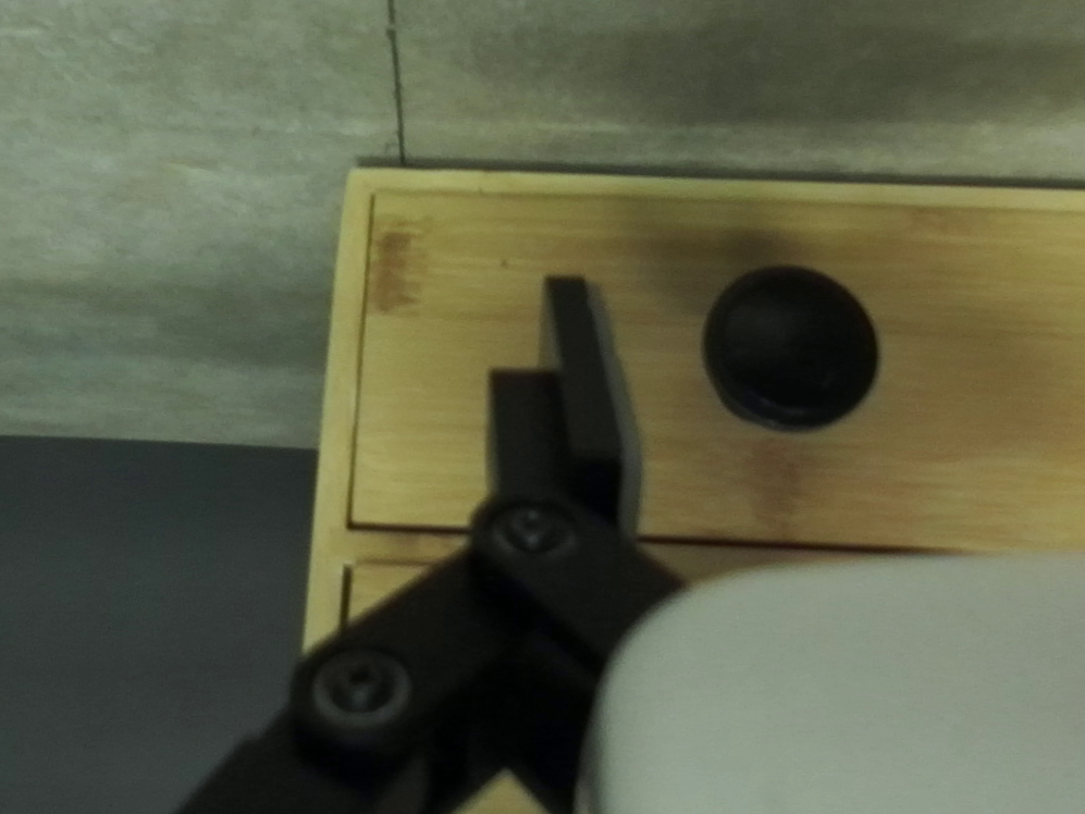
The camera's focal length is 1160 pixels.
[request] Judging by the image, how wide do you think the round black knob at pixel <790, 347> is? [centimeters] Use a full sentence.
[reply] Side to side, the width of the round black knob at pixel <790, 347> is about 3.0 centimetres.
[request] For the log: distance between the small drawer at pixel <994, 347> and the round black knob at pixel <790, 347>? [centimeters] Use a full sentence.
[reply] Measured point to point, the small drawer at pixel <994, 347> and the round black knob at pixel <790, 347> are 5.1 centimetres apart.
